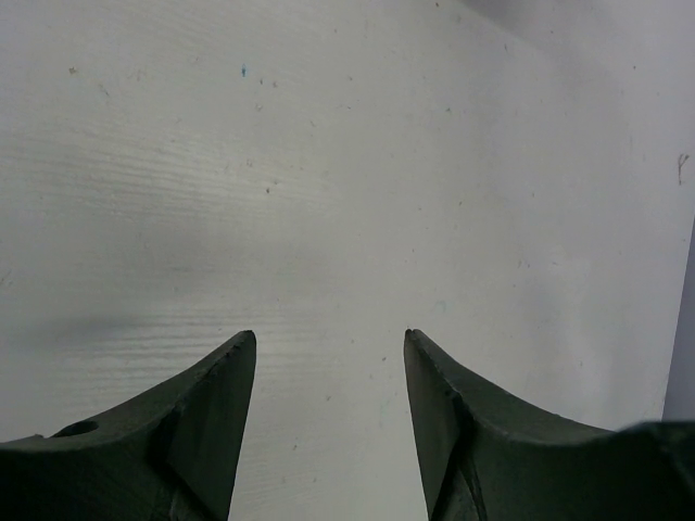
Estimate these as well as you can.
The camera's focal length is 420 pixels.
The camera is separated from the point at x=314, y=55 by 0.244 m.
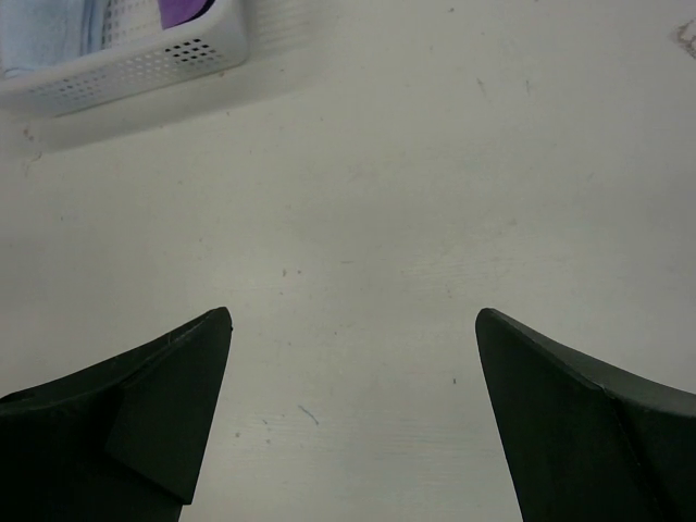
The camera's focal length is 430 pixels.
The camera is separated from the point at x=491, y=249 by 0.371 m.
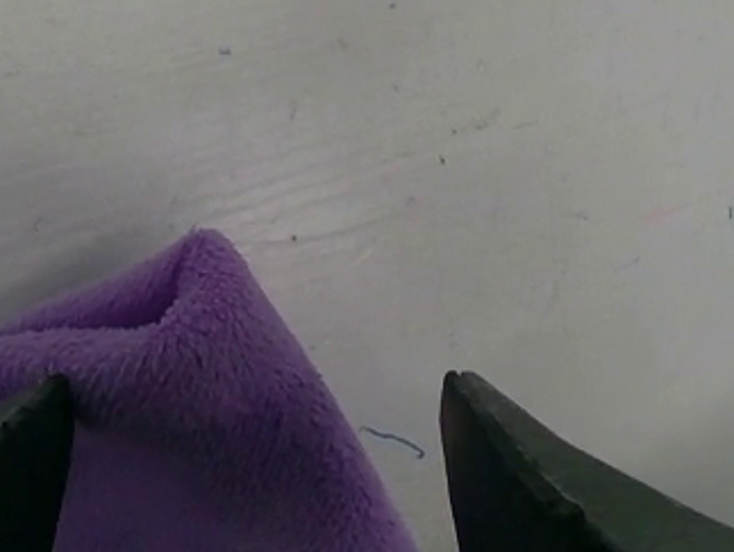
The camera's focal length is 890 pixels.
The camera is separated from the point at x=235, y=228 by 0.212 m.
